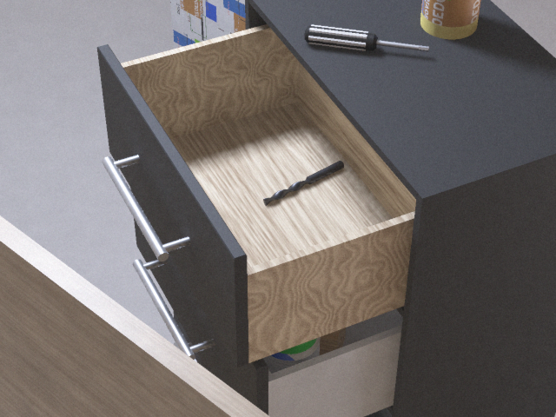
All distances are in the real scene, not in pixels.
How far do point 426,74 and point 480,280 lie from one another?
0.686 feet

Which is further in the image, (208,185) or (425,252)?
(208,185)

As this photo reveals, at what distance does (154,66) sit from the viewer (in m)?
1.251

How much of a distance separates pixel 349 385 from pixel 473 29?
15.19 inches

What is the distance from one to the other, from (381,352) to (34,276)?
36.1 centimetres

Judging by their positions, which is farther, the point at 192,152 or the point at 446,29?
the point at 192,152

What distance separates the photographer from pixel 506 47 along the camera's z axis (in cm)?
119.7

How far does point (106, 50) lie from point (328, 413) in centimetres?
43.5

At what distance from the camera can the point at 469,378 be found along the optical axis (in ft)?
4.112

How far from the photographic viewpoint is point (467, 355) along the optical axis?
122.3 cm

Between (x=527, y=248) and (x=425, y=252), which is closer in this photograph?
(x=425, y=252)

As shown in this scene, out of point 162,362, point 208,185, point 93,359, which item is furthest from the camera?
point 208,185

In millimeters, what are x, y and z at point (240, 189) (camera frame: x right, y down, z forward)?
(-40, -20, 1263)

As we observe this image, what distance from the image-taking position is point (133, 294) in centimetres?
271.9

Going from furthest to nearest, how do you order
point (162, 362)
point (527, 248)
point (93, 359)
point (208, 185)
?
point (208, 185) → point (527, 248) → point (93, 359) → point (162, 362)

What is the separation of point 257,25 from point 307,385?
1.326ft

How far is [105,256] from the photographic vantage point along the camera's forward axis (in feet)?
9.214

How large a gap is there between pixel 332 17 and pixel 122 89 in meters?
0.236

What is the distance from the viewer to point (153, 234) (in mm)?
1104

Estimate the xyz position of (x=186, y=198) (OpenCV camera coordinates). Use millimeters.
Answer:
(-83, -9, 1070)

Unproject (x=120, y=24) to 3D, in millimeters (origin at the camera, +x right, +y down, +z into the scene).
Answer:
(-472, -550, 3531)

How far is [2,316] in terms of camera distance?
112.9cm

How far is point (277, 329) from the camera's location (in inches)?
42.44
